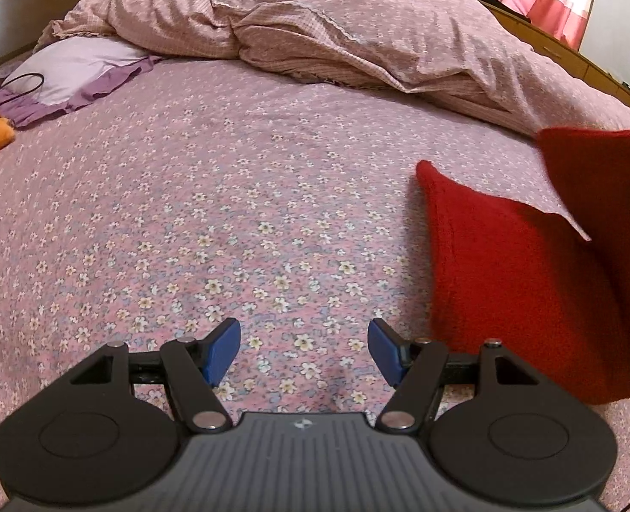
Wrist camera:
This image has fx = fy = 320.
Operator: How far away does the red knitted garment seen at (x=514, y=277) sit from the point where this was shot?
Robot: 20.0 centimetres
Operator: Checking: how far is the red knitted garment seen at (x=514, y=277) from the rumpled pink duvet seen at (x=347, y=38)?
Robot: 46.1 centimetres
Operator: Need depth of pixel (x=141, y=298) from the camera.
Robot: 19.1 centimetres
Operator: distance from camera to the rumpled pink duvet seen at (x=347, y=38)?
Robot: 44.5 centimetres
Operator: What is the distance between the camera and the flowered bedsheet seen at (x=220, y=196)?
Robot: 26.9 centimetres
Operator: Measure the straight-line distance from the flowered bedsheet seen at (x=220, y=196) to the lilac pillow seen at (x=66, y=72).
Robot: 48.8 centimetres
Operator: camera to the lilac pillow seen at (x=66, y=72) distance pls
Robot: 38.1 centimetres
